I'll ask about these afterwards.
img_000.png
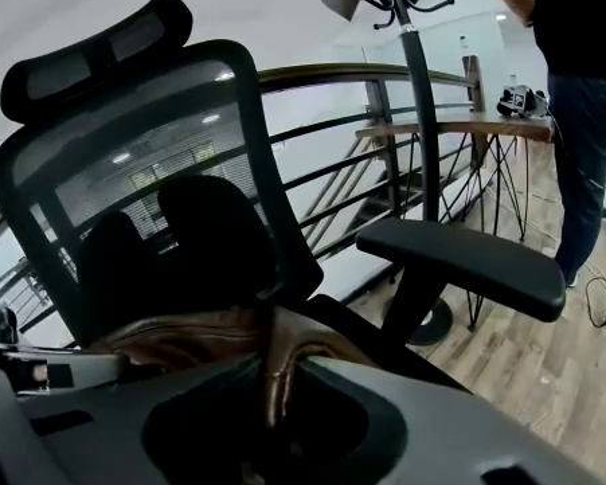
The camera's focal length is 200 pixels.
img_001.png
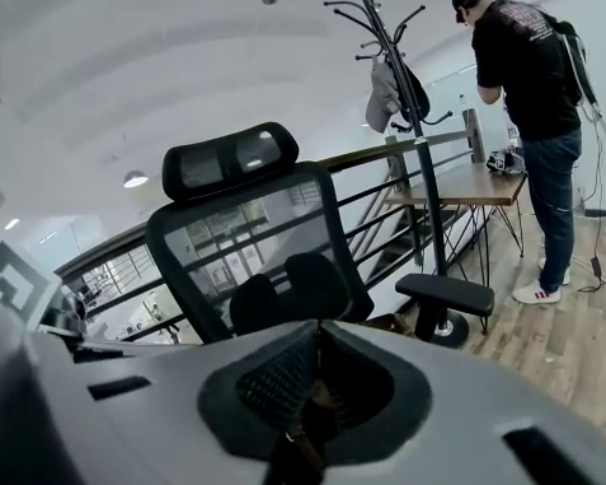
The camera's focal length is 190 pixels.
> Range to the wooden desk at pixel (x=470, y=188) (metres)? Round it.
0.61
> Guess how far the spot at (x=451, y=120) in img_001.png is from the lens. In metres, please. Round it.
1.88
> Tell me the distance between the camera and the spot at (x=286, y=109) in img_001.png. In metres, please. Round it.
3.64
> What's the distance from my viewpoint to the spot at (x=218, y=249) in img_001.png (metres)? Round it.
0.46
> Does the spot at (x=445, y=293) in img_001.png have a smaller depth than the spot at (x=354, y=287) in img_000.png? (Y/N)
Y
